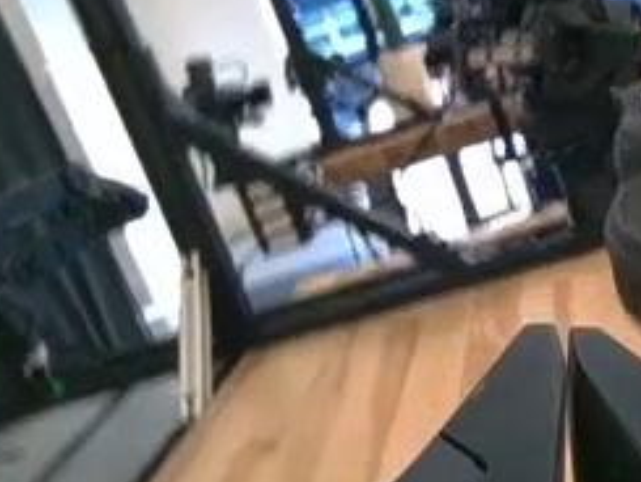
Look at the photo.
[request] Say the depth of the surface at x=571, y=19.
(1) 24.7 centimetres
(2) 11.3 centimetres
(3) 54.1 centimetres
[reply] (3) 54.1 centimetres
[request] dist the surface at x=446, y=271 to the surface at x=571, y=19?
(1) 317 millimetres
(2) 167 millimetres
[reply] (1) 317 millimetres
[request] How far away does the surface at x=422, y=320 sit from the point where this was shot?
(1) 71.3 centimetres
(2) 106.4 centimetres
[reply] (1) 71.3 centimetres
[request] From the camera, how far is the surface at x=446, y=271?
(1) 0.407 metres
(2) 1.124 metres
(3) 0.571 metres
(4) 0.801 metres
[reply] (4) 0.801 metres
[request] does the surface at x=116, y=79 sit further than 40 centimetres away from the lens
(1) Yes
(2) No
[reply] (1) Yes
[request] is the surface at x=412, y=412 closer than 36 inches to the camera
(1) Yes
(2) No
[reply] (1) Yes
